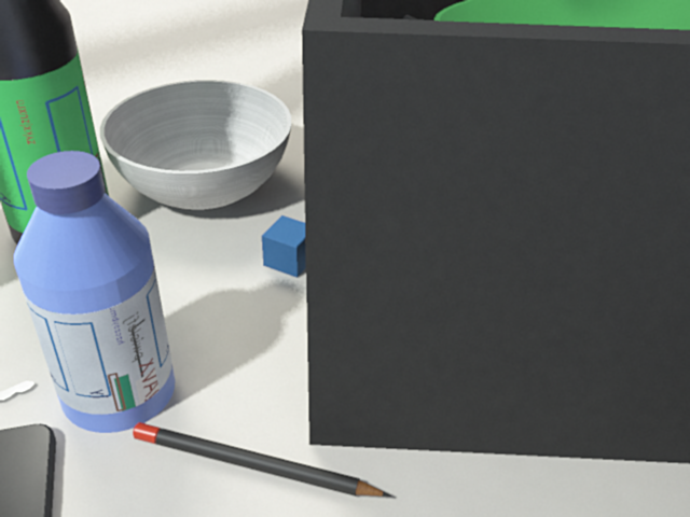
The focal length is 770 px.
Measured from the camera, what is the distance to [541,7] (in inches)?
19.13

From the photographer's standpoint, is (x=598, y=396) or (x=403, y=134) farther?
(x=598, y=396)

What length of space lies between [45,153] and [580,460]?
1.148ft

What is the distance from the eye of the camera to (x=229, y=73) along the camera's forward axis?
0.72 metres

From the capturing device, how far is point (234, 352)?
1.450ft

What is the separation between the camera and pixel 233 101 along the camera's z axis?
0.59 meters

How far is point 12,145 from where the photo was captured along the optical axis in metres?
0.46

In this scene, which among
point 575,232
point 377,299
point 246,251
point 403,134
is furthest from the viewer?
point 246,251

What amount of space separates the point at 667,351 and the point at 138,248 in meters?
0.24

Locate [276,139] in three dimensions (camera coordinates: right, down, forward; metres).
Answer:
(-0.051, -0.088, 0.570)

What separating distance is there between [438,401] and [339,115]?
6.23 inches

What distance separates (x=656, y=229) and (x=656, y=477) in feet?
0.49

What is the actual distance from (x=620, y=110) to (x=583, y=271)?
7.3 centimetres

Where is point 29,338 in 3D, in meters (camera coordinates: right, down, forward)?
(-0.183, 0.047, 0.448)

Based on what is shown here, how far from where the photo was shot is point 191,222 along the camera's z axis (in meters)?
0.54

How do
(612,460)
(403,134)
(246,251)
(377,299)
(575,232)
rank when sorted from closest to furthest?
1. (403,134)
2. (575,232)
3. (377,299)
4. (612,460)
5. (246,251)

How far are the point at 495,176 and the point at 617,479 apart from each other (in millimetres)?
186

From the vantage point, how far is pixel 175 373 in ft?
1.41

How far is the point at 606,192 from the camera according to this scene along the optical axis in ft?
0.94

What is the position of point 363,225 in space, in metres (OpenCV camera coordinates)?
(0.007, -0.013, 0.303)

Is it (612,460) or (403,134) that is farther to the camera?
(612,460)

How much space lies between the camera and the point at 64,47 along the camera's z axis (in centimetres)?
44.2
